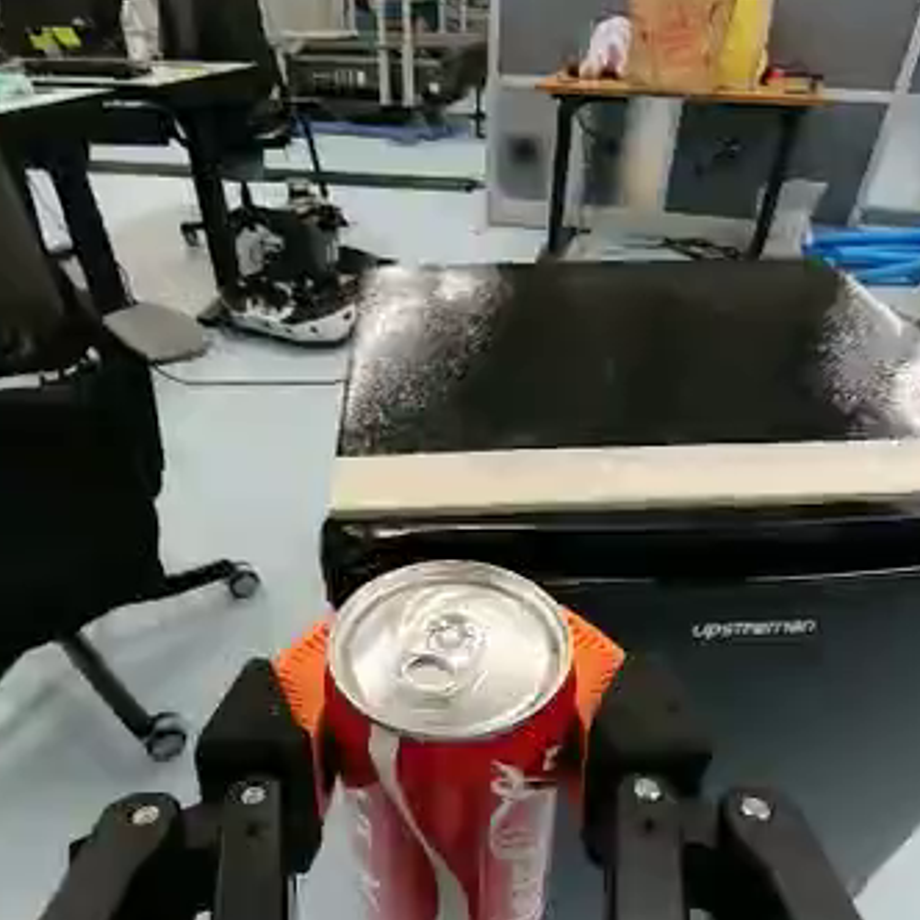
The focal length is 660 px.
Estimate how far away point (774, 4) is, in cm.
255.6
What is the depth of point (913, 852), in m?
1.01
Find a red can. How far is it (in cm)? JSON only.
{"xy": [453, 708], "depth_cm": 12.2}
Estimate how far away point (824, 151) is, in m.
2.85
